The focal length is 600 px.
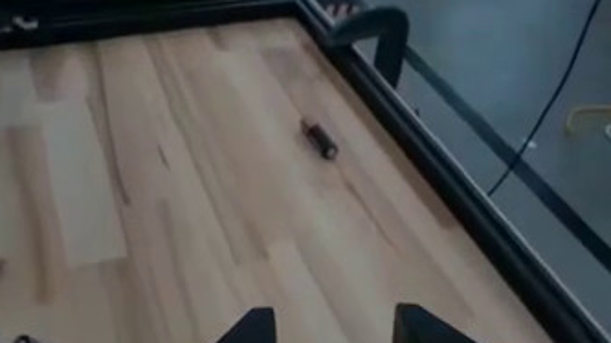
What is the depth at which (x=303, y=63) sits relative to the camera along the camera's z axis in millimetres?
630

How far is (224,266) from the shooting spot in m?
0.413

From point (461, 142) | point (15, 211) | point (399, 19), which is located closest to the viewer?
point (15, 211)

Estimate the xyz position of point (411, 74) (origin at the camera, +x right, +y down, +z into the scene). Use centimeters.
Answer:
(38.5, -35.2, 227.4)

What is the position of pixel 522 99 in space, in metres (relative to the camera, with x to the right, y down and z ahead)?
(0.762, -0.249, 2.209)

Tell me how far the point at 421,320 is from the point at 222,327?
29.6 centimetres

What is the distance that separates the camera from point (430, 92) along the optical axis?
218.8 centimetres

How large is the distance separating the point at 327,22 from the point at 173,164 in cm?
26.2

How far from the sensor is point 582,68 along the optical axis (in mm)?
2423

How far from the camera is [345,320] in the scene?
15.37 inches

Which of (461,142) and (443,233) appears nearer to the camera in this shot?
(443,233)

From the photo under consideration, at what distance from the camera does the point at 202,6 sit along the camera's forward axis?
26.52 inches

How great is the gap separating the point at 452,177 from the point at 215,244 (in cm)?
20.0

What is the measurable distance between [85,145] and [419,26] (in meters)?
2.245

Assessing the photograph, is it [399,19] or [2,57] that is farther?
[399,19]

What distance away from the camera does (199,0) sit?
0.689 meters

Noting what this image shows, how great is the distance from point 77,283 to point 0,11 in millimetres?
174

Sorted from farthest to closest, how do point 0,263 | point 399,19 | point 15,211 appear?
point 399,19 → point 15,211 → point 0,263

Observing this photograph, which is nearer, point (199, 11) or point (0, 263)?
point (0, 263)

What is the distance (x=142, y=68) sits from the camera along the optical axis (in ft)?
1.947

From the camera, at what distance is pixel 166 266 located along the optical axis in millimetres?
407

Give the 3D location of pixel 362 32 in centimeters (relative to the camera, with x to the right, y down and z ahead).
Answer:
(5.7, -14.1, 63.2)

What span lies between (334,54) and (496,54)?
77.87 inches
